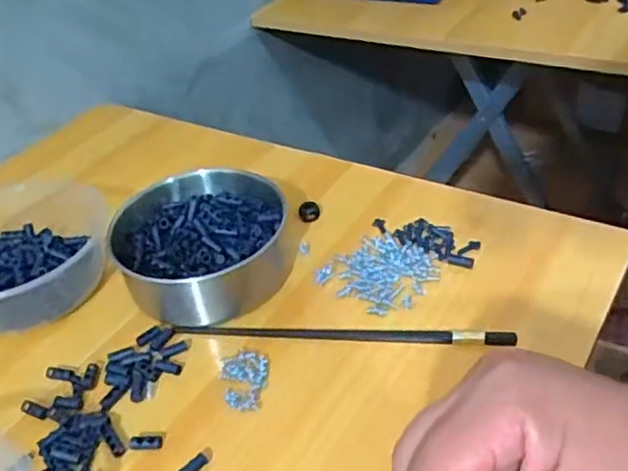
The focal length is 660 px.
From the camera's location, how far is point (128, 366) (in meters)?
0.437

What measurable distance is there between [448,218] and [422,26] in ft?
1.114

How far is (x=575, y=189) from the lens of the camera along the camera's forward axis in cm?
118.9

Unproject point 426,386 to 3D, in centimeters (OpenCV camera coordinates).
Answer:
(6.8, 9.2, 40.4)

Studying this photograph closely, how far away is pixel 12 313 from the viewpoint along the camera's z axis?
0.454 metres

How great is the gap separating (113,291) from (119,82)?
34.2 centimetres

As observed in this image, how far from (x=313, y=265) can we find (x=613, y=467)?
320mm

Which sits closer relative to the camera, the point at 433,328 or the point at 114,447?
the point at 114,447

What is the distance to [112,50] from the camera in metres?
0.720

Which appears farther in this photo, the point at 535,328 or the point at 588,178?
the point at 588,178

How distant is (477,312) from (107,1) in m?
0.504

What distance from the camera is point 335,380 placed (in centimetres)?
41.9

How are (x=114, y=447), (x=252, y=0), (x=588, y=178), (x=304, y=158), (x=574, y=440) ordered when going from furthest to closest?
(x=588, y=178)
(x=252, y=0)
(x=304, y=158)
(x=114, y=447)
(x=574, y=440)

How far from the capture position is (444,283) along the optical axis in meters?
0.472

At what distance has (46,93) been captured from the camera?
675 millimetres

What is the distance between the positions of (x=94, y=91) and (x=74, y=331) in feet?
1.142

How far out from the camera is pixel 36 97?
66.8cm

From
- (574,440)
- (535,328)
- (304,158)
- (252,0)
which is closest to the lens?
(574,440)

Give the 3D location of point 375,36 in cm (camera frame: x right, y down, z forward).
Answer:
(7.4, -23.9, 79.8)

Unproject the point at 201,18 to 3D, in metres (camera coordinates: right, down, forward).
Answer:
(-0.135, -0.261, 0.799)

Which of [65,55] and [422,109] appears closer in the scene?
[65,55]

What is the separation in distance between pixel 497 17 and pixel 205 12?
1.134ft

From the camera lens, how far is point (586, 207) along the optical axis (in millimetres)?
1194
